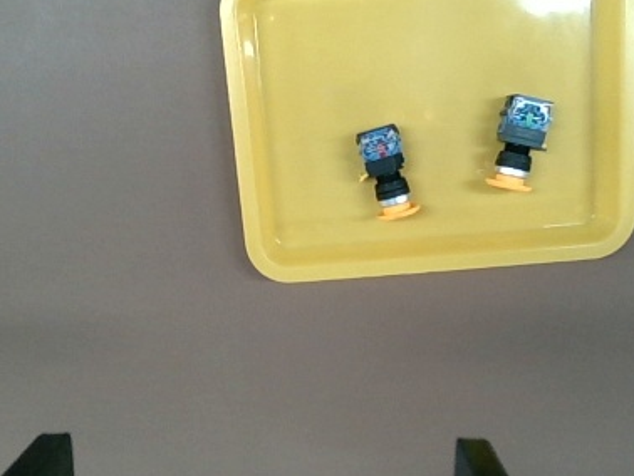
Check if the spot at (x=20, y=465) is closer to camera than the spot at (x=170, y=165). Return a boolean.
Answer: True
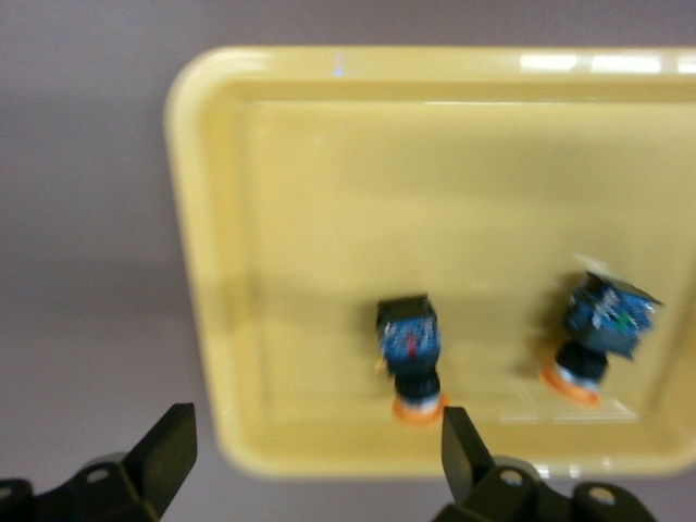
Check if the spot at (x=323, y=44) is closer to camera than the spot at (x=663, y=298). Return a boolean.
Answer: True
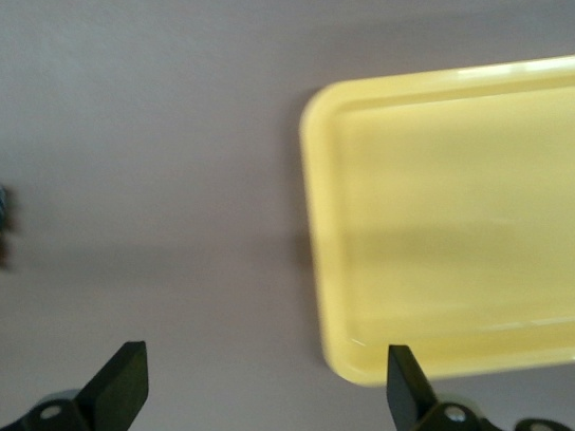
Check if the spot at (x=151, y=97) is closer to camera than the spot at (x=389, y=414). Return a boolean.
Answer: True
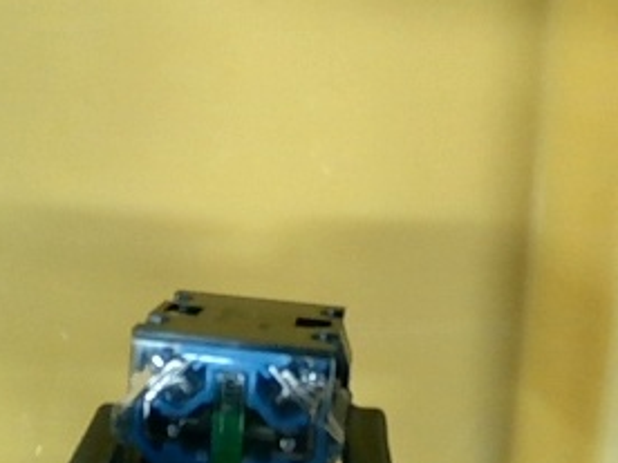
Check if the spot at (x=404, y=408) is closer to camera than the spot at (x=155, y=112). Return a boolean.
Answer: False
